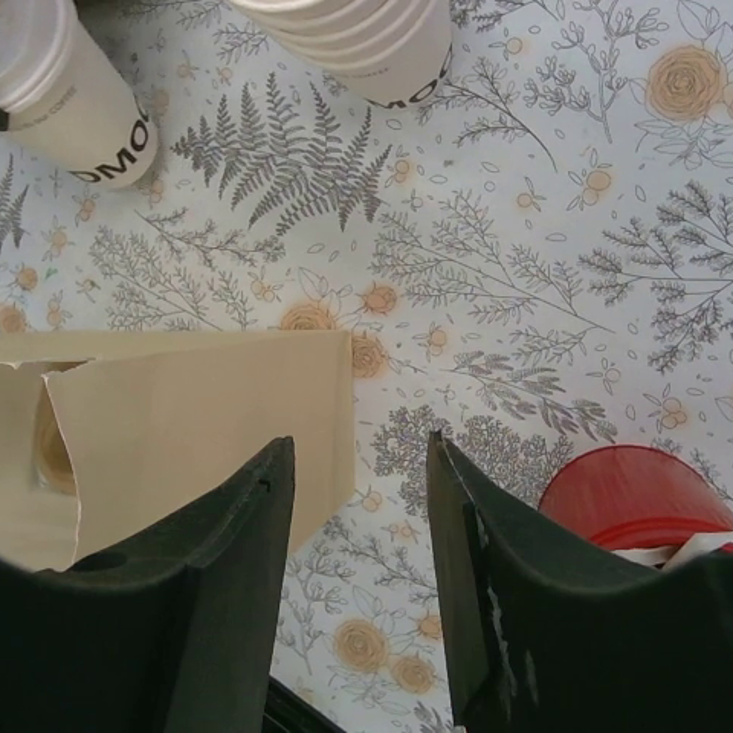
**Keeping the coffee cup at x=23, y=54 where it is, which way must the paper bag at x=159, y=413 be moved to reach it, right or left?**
left

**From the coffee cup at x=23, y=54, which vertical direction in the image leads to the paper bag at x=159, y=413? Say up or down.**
down

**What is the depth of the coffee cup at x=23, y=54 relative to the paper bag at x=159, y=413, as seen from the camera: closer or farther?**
farther

